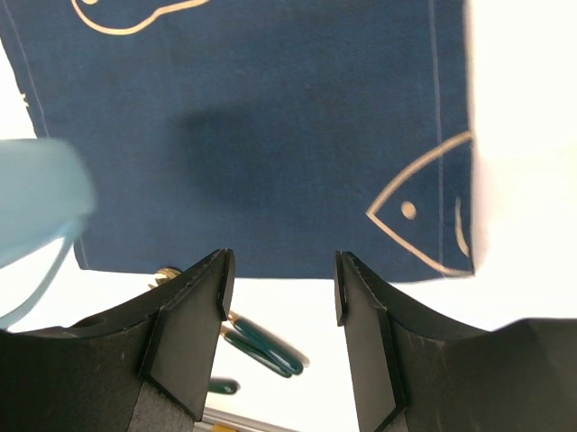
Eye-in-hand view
Point (x=225, y=85) and point (x=478, y=271) differ in depth, and the closer of them is point (x=478, y=271).
The distance from the placemat at (x=252, y=117) to point (x=270, y=317) is 7.5 inches.
The z-distance from the camera to the placemat at (x=252, y=117) is 11.4 inches.
The image puts point (x=270, y=317) at a depth of 13.6 inches.
From the viewpoint of this photo, point (x=444, y=295) is 10.4 inches away.
